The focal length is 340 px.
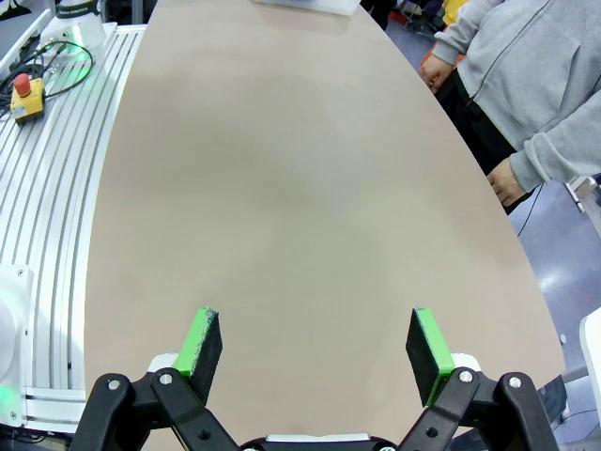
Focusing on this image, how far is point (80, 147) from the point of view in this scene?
1.793ft

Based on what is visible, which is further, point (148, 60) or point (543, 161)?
point (543, 161)

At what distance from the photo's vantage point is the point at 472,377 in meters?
0.087

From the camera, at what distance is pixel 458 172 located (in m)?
0.524

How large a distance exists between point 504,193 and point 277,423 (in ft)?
2.122

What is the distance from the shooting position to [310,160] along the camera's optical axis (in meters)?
0.449

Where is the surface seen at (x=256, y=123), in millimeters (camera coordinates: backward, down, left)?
(-465, -155, 65)

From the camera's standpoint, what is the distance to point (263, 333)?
12.31 inches

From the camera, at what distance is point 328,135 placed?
0.486 meters

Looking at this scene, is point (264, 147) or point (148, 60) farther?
point (148, 60)

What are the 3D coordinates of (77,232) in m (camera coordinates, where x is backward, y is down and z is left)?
(-0.461, -0.001, 0.357)

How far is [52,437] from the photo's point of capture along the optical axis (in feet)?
0.987

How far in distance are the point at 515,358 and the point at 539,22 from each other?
0.628 meters

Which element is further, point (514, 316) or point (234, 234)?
point (514, 316)

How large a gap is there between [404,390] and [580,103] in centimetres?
62.5

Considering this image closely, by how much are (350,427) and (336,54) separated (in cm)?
65.7

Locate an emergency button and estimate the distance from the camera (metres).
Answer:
(28,94), 0.509 metres

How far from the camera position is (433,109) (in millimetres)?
616
